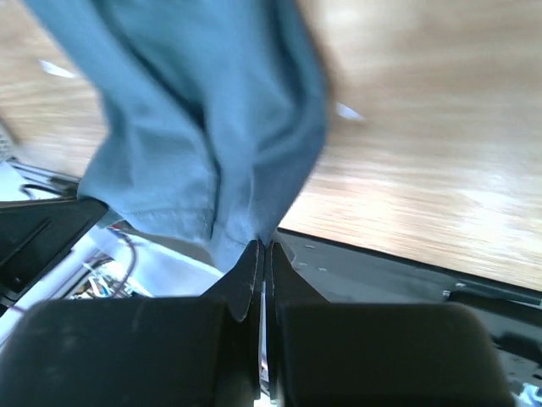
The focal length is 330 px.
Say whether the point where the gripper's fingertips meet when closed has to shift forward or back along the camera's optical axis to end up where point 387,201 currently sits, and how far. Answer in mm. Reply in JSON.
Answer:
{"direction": "forward", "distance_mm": 25}

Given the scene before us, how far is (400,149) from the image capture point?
0.480 feet

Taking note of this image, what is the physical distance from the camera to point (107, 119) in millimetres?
242

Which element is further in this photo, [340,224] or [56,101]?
[56,101]

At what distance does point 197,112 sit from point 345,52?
0.102m

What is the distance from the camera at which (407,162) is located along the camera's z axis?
5.87 inches

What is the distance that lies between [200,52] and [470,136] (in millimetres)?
130

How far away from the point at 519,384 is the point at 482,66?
8.13 inches

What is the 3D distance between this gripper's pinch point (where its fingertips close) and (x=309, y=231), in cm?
9.6

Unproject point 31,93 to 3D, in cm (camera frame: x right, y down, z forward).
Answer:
(-25.4, -11.5, 34.6)

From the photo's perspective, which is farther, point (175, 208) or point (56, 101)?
point (56, 101)

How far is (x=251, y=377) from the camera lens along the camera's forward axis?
6.9cm

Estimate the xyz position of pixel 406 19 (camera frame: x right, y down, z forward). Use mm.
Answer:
(44, -60, 108)

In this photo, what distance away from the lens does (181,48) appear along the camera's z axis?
0.566 feet

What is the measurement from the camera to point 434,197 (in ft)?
0.510

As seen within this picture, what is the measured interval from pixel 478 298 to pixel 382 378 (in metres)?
0.189

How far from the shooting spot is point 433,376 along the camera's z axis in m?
0.029

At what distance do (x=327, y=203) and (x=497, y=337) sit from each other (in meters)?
0.126

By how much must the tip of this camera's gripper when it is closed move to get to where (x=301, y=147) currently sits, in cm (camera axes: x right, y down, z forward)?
(1.7, -4.5, 1.3)

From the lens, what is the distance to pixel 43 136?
0.437 metres

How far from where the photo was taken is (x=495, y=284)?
174 mm

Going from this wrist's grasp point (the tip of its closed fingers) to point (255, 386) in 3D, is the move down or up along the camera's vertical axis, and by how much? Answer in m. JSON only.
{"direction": "down", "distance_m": 0.024}

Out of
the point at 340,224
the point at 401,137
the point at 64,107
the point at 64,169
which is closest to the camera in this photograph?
the point at 401,137

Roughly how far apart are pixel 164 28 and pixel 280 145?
0.281 ft

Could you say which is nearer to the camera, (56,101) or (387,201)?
(387,201)

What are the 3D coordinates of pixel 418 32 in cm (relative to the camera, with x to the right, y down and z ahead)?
(4.8, -5.6, 10.9)

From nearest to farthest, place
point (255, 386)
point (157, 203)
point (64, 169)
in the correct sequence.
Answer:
point (255, 386) < point (157, 203) < point (64, 169)
